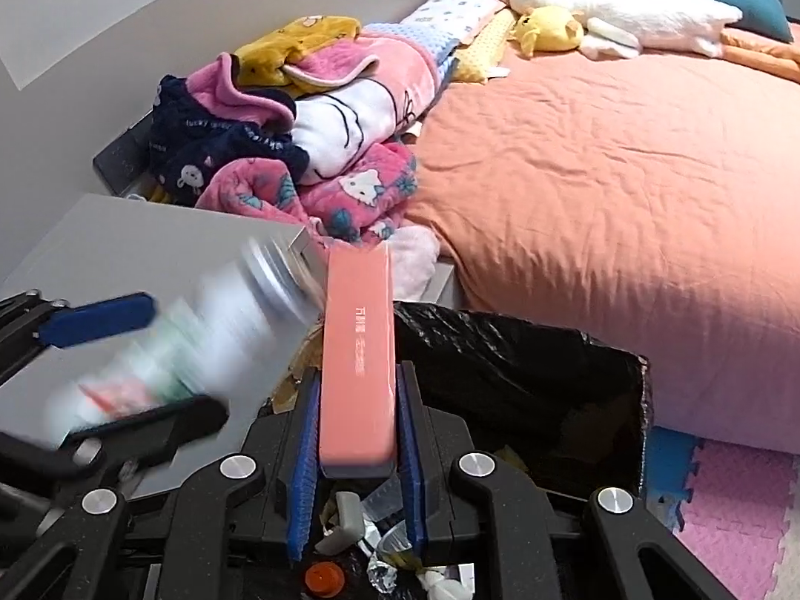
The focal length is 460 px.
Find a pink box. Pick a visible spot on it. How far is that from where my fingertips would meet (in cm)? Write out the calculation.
Where the fingertips would meet: at (363, 391), depth ≈ 12.9 cm
Pink box: at (359, 345), depth ≈ 11.6 cm
Forward = object depth − fingertip depth = 11.6 − 12.9 = -1.3 cm
Right of the fingertips ≈ -0.1 cm
Down from the fingertips ≈ -1.6 cm
Distance = √(forward² + right² + down²) = √((-1.3)² + (-0.1)² + (-1.6)²) = 2.1 cm
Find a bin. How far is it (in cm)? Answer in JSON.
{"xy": [543, 360], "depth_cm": 36.8}
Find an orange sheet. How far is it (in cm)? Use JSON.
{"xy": [656, 212], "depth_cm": 65.8}
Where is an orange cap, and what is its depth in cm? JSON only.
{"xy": [324, 579], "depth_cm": 42.0}
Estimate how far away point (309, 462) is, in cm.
8.6
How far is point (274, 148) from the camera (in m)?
0.616
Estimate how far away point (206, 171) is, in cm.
63.9
